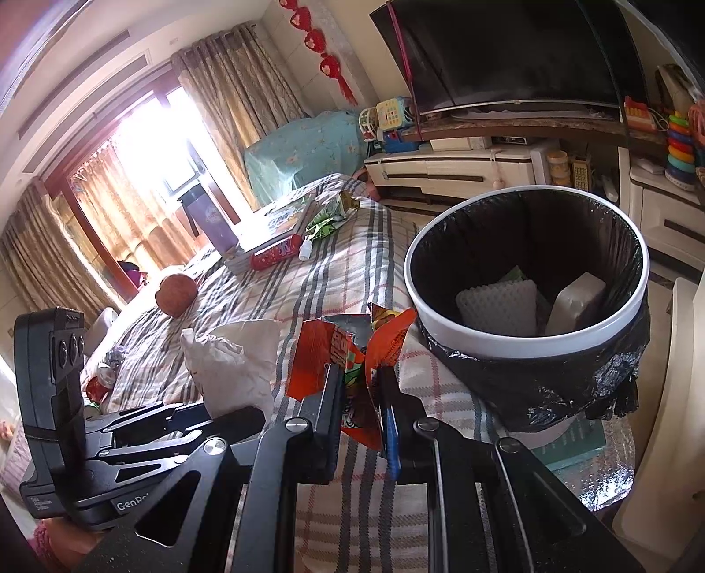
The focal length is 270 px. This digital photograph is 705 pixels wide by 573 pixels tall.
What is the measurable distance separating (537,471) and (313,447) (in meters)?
0.064

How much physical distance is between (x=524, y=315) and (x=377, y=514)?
20.4cm

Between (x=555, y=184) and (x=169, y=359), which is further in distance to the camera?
(x=555, y=184)

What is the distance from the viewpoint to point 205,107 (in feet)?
5.451

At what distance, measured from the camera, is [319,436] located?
0.074 metres

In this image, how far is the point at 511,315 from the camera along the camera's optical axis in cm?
21.9

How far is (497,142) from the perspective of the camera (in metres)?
0.935

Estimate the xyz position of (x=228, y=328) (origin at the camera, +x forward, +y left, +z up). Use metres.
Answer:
(0.165, 0.085, -0.017)

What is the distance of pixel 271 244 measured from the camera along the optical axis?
422 millimetres

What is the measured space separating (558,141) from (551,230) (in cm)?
98.4

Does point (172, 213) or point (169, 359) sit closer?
point (169, 359)

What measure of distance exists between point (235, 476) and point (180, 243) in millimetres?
3997

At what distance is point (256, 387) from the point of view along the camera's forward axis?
151 millimetres

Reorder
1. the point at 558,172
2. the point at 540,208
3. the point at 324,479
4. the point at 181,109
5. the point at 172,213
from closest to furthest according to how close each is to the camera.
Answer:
the point at 324,479
the point at 540,208
the point at 558,172
the point at 181,109
the point at 172,213

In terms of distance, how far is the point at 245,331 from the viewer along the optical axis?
0.545 feet

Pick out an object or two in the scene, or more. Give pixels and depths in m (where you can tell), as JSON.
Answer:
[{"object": "cream low cabinet", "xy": [441, 174], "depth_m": 1.186}, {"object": "window", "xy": [146, 146]}]

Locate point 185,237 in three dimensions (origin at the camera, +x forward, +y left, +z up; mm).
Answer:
(3131, 2384, 907)

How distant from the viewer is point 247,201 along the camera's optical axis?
2286mm
